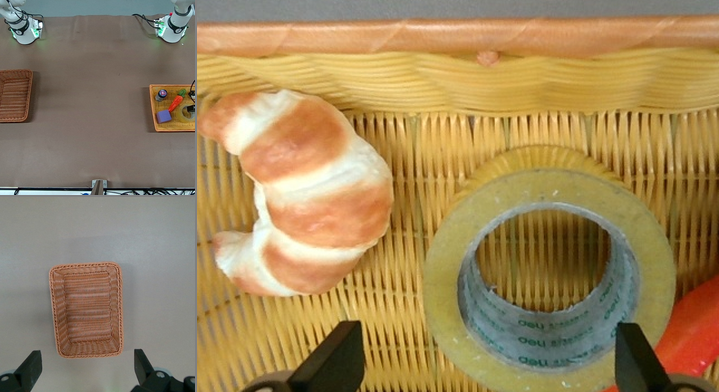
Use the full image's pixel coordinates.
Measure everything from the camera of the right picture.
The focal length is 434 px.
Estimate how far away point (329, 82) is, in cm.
18.4
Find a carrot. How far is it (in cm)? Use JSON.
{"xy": [690, 342], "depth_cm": 21.6}
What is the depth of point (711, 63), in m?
0.163
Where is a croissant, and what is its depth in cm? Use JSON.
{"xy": [301, 191], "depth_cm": 17.8}
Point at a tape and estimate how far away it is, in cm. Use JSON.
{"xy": [548, 274], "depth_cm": 24.1}
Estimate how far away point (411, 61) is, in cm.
16.6
